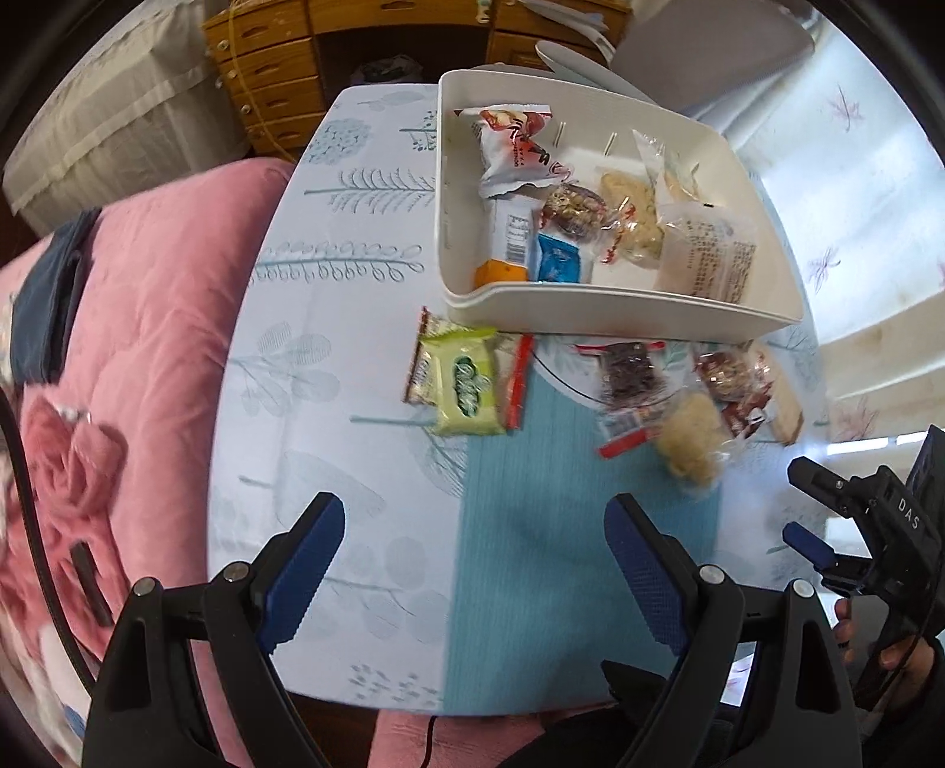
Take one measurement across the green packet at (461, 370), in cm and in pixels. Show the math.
True size ≈ 6.9 cm
Edges: (458, 329), (467, 433)
Size in the image = √((467 − 458)² + (433 − 329)²) = 104 px
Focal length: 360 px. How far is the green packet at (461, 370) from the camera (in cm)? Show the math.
Distance = focal length × true size ÷ size in the image = 360 × 6.9 ÷ 104 = 23.9 cm
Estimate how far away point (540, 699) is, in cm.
21.9
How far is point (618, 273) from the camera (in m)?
0.29
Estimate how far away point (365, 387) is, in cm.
25.8
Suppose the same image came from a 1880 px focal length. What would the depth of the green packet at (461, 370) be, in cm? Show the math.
Distance = focal length × true size ÷ size in the image = 1880 × 6.9 ÷ 104 = 124.7 cm
